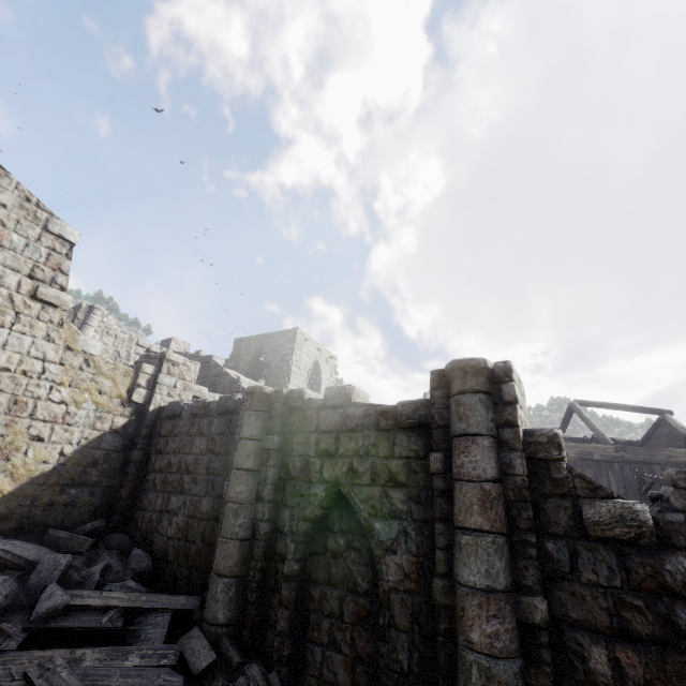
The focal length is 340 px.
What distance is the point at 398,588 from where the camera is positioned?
516cm

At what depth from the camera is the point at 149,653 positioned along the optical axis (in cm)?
536

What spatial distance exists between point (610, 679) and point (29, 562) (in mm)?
9583

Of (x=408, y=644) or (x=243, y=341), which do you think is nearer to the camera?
(x=408, y=644)

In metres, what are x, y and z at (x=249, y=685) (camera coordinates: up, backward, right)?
(-5.39, -5.39, -1.48)

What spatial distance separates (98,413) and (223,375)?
316 inches

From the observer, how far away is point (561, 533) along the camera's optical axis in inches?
174

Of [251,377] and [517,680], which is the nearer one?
[517,680]

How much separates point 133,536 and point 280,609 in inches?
204

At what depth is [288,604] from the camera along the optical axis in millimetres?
6016

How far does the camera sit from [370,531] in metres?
5.72

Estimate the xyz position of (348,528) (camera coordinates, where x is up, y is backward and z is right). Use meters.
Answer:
(-3.36, -6.19, 0.11)

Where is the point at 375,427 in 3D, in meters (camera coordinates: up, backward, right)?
(-1.56, -6.37, 0.61)

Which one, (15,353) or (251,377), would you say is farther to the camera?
(251,377)

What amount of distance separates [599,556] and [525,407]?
2.29 meters

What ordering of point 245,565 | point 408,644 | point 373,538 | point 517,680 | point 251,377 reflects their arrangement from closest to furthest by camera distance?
point 517,680 → point 408,644 → point 373,538 → point 245,565 → point 251,377

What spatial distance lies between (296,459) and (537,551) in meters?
4.37

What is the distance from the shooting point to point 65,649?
5199 millimetres

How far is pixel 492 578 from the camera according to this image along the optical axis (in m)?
4.17

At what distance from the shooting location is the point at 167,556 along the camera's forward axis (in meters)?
7.96

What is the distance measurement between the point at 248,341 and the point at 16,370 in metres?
18.1

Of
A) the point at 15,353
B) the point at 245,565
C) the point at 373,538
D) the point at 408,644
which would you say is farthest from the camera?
the point at 15,353

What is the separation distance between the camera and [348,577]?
5.88 m
